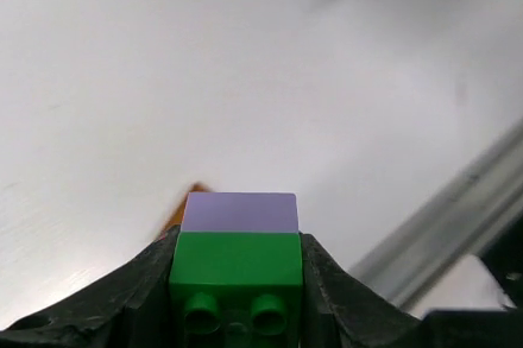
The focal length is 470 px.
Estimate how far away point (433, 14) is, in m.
0.538
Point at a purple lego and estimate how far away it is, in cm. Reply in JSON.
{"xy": [210, 212], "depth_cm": 13.1}
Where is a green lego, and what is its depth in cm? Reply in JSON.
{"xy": [234, 280], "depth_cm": 10.8}
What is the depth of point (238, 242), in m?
0.119
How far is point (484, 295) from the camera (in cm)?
46.5
